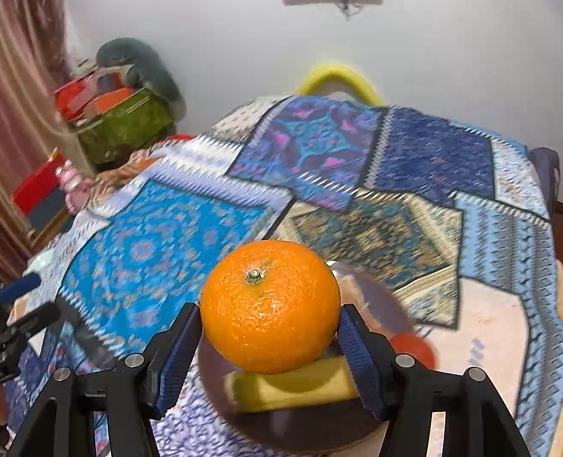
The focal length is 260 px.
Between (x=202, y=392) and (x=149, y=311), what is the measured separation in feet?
0.381

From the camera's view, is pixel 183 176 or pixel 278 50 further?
pixel 278 50

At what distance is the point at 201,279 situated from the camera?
0.273 meters

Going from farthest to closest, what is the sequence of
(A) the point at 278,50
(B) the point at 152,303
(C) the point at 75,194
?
(A) the point at 278,50
(C) the point at 75,194
(B) the point at 152,303

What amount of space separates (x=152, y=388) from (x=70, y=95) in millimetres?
1777

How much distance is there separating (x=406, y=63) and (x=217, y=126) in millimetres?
923

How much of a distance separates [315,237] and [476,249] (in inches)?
8.28

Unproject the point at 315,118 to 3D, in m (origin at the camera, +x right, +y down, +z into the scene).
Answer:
(0.064, -0.202, 0.452)

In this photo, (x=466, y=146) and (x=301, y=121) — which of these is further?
(x=301, y=121)

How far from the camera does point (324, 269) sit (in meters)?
0.113

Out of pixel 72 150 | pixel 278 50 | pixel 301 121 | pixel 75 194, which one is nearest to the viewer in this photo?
pixel 301 121

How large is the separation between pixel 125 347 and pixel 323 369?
217mm

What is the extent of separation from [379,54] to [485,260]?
1014mm

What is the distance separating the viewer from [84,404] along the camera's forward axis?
51 mm

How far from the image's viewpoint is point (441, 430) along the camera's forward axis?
0.138 metres

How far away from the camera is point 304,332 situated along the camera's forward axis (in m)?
0.096

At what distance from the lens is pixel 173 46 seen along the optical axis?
1094 millimetres

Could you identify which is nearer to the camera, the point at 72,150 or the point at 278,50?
the point at 278,50

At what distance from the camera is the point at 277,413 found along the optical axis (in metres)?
0.167

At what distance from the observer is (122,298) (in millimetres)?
267

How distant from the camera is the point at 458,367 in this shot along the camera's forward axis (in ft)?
0.558

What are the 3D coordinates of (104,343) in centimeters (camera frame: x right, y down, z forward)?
(-20.6, 13.2, 23.3)

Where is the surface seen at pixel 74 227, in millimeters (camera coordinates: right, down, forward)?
(-346, -8, 342)
